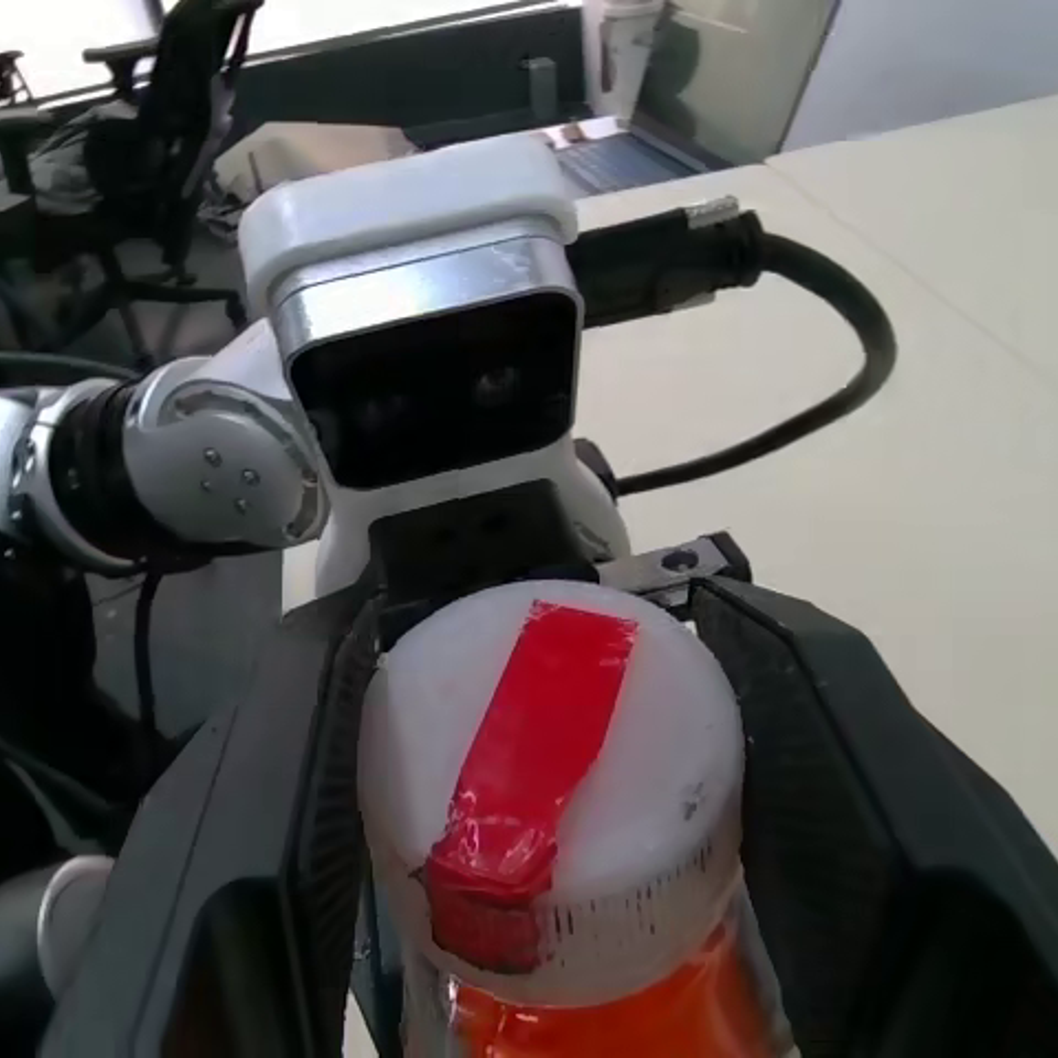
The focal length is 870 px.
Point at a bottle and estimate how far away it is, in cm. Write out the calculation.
Location: (554, 732)
Endpoints: (373, 865), (738, 805)
Apparent span = sqrt((738 - 373)^2 + (865 - 805)^2) = 370 px
Real span ≈ 3.4 cm
Distance from the camera = focal length * real span / apparent span = 870 * 3.4 / 370 = 8.0 cm
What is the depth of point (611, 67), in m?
1.100
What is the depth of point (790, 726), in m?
0.075
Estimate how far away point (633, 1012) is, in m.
0.079
